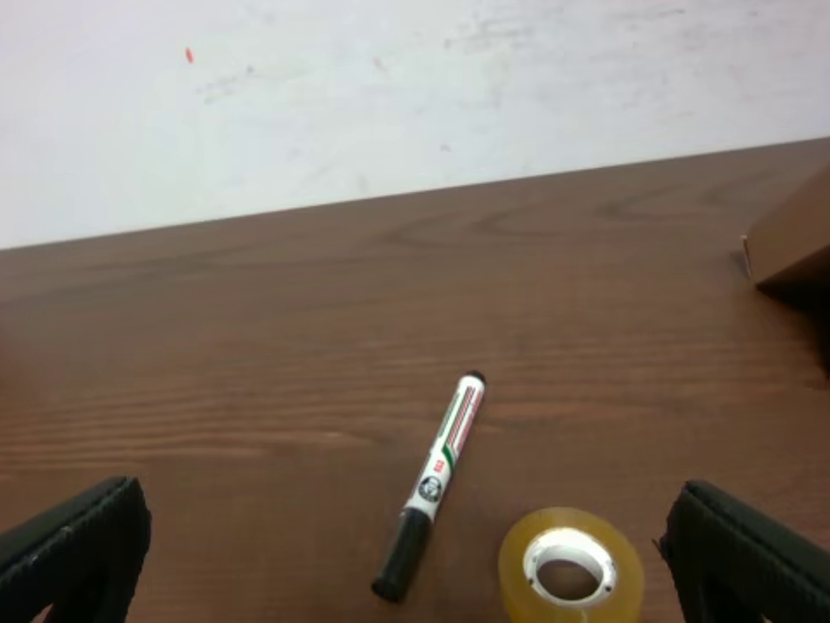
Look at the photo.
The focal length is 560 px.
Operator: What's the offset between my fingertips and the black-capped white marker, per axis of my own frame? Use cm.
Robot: right: 0.9, down: 12.4, forward: 12.1
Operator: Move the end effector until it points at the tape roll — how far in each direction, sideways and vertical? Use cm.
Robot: right: 6.7, down: 11.4
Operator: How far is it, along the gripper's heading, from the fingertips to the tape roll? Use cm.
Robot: 9.6
